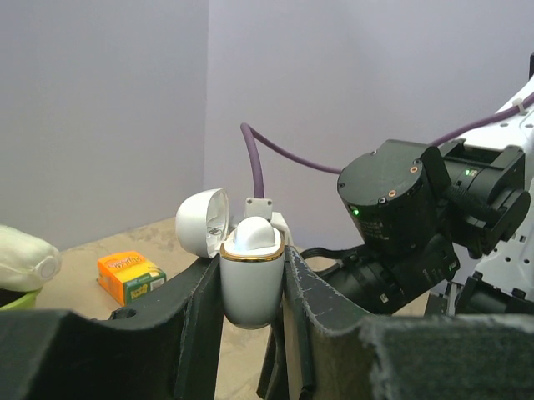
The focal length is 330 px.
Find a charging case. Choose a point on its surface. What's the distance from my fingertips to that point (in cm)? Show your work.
Where the fingertips would meet: pixel (254, 256), depth: about 14.8 cm
Charging case: pixel (251, 252), depth: about 10.4 cm
Ahead = object depth - fingertip depth = 10.4 - 14.8 = -4.4 cm
Right of the fingertips: about 0.2 cm
Down from the fingertips: about -0.9 cm
Distance = sqrt(ahead^2 + right^2 + down^2) = sqrt((-4.4)^2 + 0.2^2 + (-0.9)^2) = 4.5 cm
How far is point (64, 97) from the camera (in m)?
0.640
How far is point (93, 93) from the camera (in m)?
0.687
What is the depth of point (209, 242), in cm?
11.0
